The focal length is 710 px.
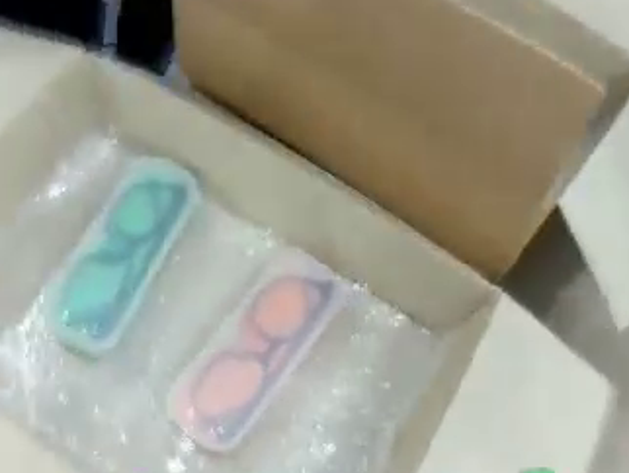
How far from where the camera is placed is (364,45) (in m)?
0.440

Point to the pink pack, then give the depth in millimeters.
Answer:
[252,350], 532 millimeters

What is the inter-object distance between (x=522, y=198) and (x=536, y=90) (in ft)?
0.289

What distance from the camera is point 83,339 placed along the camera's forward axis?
0.503m

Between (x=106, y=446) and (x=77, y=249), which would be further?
(x=77, y=249)

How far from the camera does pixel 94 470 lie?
18.35 inches

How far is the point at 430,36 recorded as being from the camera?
401 mm

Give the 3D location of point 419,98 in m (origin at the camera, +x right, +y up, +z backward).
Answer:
(0.066, 0.089, -0.447)

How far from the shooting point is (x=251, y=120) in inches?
23.09

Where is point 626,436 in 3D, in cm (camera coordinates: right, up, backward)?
(26.9, -16.9, -55.5)

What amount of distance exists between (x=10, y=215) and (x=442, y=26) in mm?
344

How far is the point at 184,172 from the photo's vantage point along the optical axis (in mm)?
543

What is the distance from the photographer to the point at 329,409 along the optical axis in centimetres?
52.2

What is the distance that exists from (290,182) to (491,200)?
143 millimetres

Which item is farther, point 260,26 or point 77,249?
point 77,249

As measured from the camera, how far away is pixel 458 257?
0.535 meters

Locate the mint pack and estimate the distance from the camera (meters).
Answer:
(118, 255), 0.517 meters

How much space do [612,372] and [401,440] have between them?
218 mm
